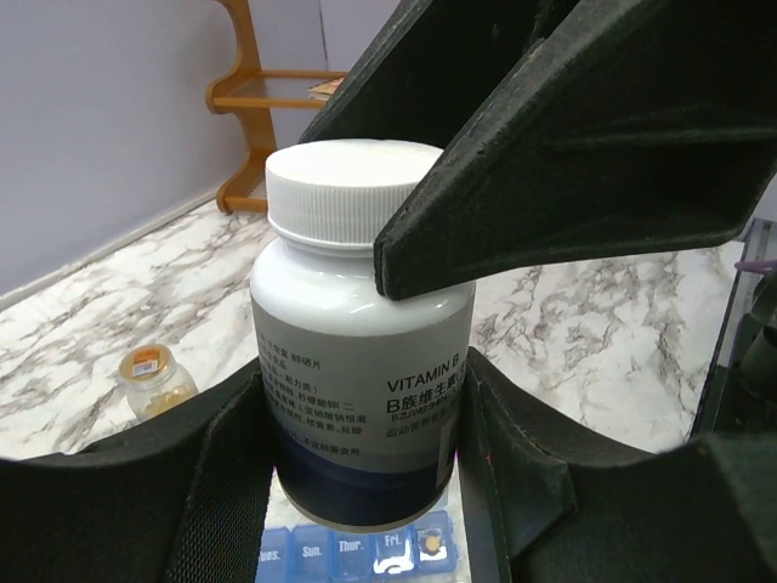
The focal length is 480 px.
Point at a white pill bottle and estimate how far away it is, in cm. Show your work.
Location: (362, 369)
Opposite edges: (257, 335), (468, 335)
Span in the image = 468 - 257 = 211 px
Real span: about 4.4 cm
Depth = focal length * real span / span in the image = 480 * 4.4 / 211 = 10.0 cm
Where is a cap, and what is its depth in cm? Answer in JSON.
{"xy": [335, 191], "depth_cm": 7.9}
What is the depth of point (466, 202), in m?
0.08
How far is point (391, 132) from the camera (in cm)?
12.0
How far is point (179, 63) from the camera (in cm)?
66.6
